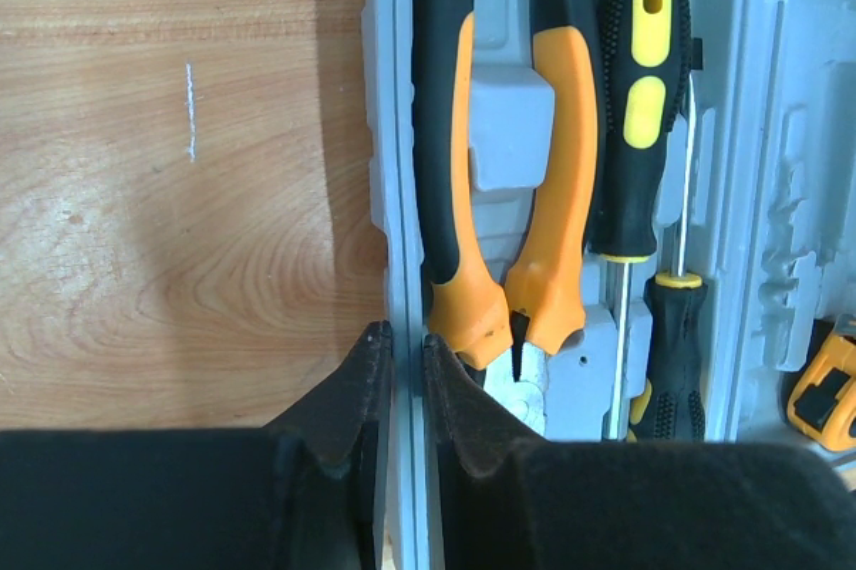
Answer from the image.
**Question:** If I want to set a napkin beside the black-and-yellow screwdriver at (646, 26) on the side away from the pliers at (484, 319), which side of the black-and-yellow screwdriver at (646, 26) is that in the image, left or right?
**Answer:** right

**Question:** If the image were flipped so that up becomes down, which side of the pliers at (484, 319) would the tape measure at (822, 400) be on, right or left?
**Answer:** right

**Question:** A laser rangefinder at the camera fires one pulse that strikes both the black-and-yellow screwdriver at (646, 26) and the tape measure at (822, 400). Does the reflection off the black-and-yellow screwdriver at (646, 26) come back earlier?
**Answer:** yes

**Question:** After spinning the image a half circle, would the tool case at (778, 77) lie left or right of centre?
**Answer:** left

